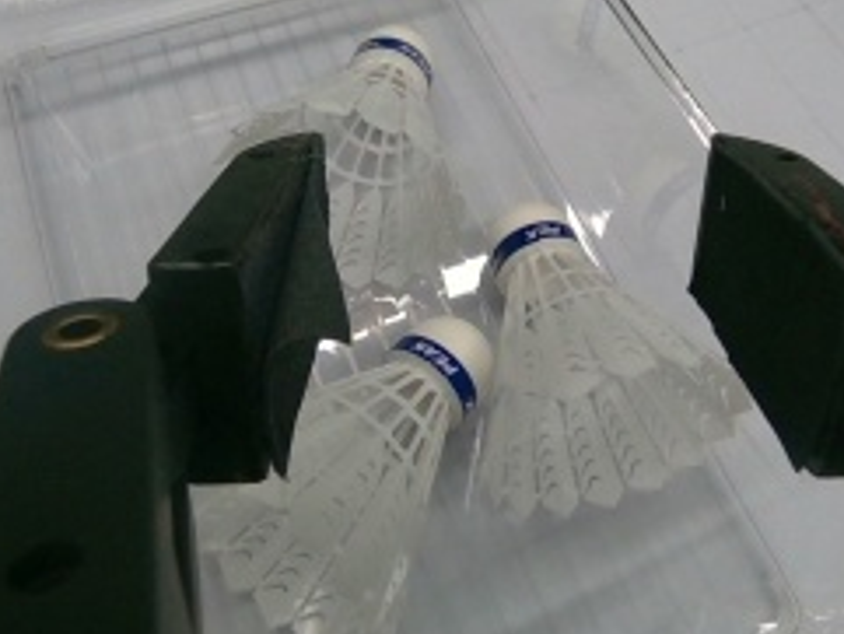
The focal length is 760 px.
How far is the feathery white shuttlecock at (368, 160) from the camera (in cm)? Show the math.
Physical size ~ 6.3 cm
Edge pixels: (315, 86), (442, 262)
Size in the image = sqrt((442 - 315)**2 + (262 - 86)**2) = 217 px
Distance = focal length * physical size / size in the image = 760 * 6.3 / 217 = 22.1 cm
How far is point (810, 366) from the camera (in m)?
0.085
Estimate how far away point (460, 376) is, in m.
0.183
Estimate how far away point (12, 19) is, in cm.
25.7
